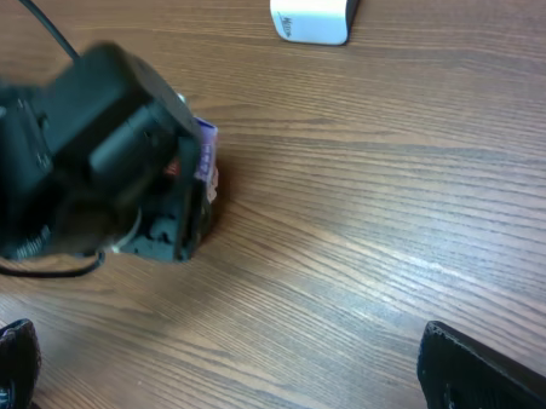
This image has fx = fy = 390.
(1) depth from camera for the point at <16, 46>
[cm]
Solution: Depth: 69.7 cm.
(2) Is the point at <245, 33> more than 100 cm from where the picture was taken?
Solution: Nope
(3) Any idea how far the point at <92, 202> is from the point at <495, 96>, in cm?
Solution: It's about 38.9 cm.
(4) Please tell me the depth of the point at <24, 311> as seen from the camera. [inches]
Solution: It's roughly 21.2 in from the lens.
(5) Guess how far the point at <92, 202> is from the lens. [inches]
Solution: Around 7.7 in.
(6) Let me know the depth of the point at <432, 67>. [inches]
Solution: About 17.1 in.
